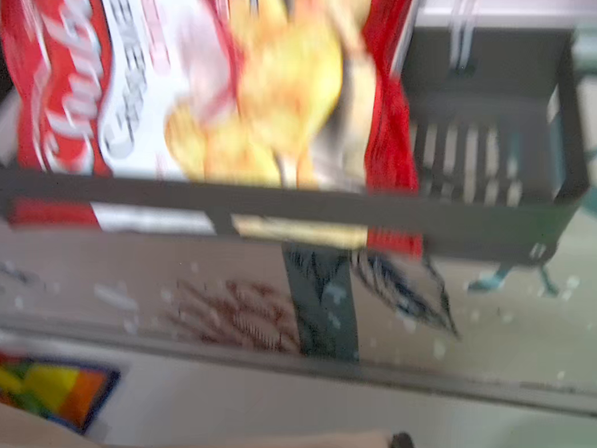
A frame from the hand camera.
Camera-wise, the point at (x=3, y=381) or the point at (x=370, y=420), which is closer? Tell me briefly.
the point at (x=370, y=420)

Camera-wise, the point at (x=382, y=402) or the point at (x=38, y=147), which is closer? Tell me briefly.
the point at (x=38, y=147)

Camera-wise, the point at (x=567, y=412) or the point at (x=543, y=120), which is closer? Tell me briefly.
the point at (x=543, y=120)

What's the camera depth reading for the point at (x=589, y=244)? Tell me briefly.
13.2 inches or so.

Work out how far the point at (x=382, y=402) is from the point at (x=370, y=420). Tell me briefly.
Roughly 1.1 inches.

